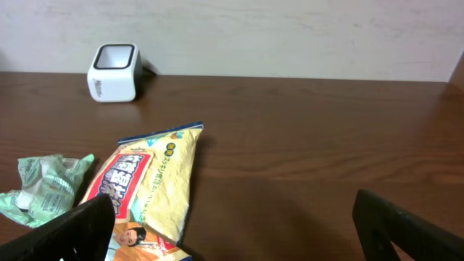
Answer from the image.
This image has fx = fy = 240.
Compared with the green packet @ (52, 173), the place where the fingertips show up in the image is lower.
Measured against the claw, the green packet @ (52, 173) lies left.
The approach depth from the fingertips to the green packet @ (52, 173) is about 5.6 inches.
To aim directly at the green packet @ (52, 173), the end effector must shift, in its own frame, down.
